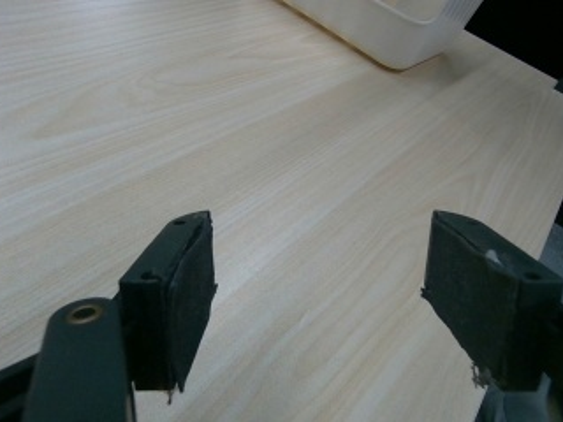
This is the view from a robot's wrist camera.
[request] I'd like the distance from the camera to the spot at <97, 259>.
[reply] Maybe 0.167m.
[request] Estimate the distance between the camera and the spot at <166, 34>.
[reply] 0.304m, roughly.
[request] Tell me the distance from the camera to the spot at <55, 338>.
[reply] I'd say 0.061m.
